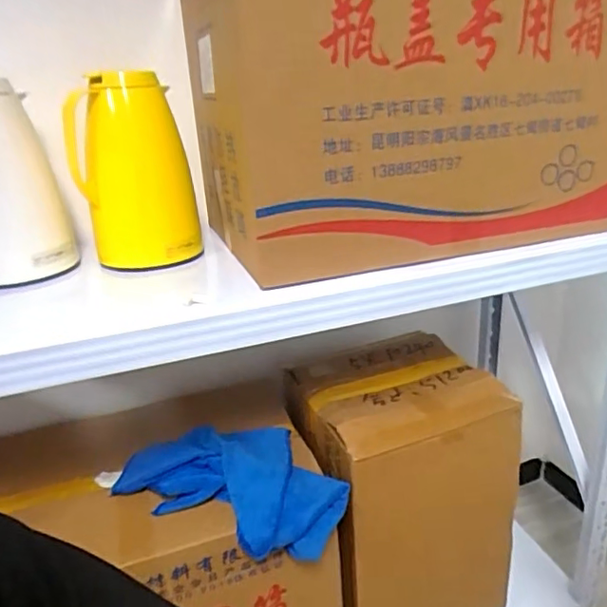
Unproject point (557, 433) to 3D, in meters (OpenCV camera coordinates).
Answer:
(0.760, 0.390, 1.643)

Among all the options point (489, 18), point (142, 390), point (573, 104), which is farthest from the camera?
point (142, 390)

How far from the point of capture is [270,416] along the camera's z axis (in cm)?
105.8

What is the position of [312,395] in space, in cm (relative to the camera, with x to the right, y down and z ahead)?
(1.7, 15.6, 95.1)

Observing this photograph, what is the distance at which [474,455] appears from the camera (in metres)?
0.905

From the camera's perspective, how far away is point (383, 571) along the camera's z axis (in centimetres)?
92.1

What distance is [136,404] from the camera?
3.701 ft

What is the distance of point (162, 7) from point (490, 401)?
34.80 inches

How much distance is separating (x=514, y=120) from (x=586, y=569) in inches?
37.17

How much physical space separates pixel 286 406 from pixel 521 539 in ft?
2.142

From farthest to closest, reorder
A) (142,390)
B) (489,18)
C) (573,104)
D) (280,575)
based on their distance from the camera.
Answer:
(142,390), (280,575), (573,104), (489,18)

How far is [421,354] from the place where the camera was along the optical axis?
1.064 m

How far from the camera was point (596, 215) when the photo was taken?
0.824 meters

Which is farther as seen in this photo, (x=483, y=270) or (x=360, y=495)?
(x=360, y=495)

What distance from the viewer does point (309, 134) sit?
2.206 ft

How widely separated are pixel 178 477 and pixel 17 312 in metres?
0.335

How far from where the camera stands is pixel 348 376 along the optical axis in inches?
39.20

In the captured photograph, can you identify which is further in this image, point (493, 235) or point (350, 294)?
point (493, 235)

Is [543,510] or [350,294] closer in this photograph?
[350,294]

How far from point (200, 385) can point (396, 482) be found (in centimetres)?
45.8

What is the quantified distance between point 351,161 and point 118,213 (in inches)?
17.65

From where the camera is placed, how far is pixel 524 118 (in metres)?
0.725

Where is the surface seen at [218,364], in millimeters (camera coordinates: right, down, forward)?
(-166, 119, 1109)
